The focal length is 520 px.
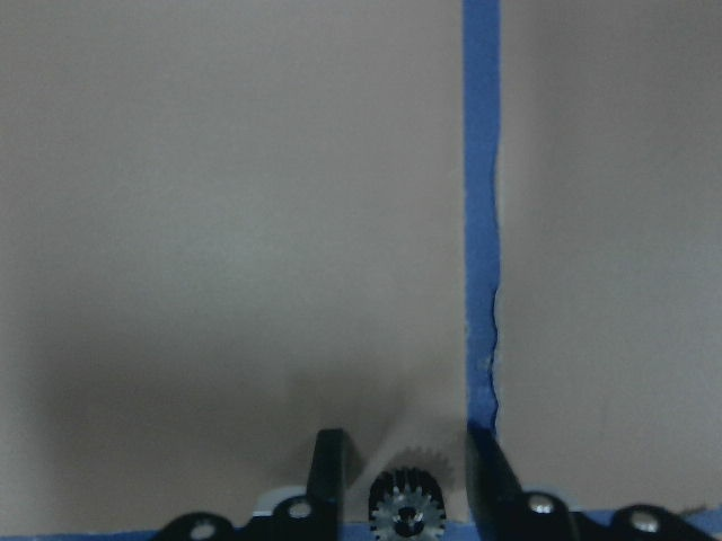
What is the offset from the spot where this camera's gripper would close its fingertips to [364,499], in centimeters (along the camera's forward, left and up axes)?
(-0.4, 1.2, -1.0)

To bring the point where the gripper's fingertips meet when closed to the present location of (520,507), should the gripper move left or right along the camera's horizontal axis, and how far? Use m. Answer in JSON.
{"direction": "right", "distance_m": 0.021}

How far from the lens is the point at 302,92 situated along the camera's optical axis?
14.0 cm

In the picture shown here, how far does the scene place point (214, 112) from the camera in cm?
14.1

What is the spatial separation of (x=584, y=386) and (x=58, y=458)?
15.6cm

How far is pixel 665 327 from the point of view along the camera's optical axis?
14.9cm

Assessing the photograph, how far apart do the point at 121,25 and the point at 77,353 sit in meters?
0.091

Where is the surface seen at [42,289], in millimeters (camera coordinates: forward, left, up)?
(147, 91, -5)

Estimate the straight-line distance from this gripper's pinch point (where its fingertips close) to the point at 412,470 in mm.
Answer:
7

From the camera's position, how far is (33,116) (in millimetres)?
141

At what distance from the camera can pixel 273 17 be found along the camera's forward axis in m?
0.137

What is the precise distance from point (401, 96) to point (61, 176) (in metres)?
0.095

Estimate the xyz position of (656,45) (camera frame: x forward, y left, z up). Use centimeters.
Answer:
(13.8, -7.8, 6.0)

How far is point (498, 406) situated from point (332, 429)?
49 millimetres

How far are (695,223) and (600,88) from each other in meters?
0.046

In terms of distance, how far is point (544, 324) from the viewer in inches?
5.86

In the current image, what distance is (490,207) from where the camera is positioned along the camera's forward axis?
14.4 cm

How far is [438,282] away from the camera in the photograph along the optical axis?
14.7 cm

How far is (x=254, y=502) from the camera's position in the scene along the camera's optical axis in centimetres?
15.6

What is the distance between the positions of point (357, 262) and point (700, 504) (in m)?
0.127

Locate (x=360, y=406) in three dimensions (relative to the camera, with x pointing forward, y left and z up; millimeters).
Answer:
(152, 1, -39)
